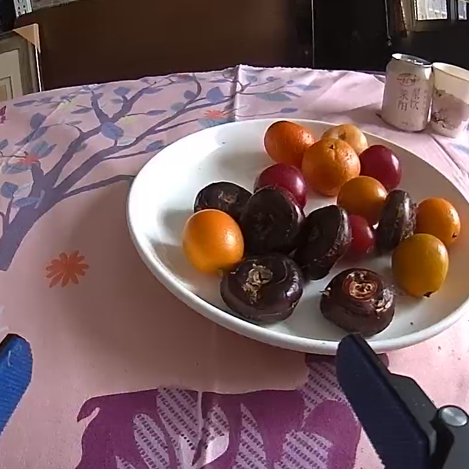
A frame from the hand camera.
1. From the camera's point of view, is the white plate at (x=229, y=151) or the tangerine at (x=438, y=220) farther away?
The white plate lies farther out.
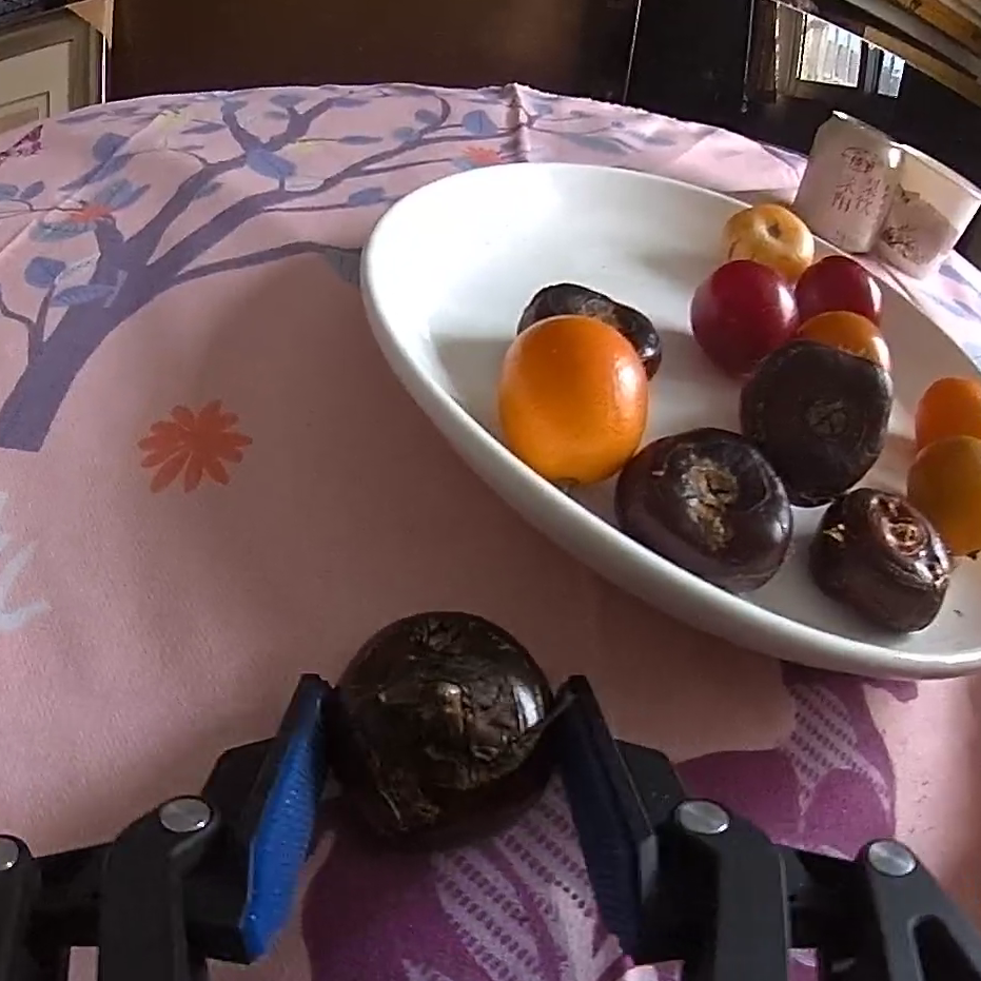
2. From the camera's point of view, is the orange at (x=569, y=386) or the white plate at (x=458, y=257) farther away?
The white plate lies farther out.
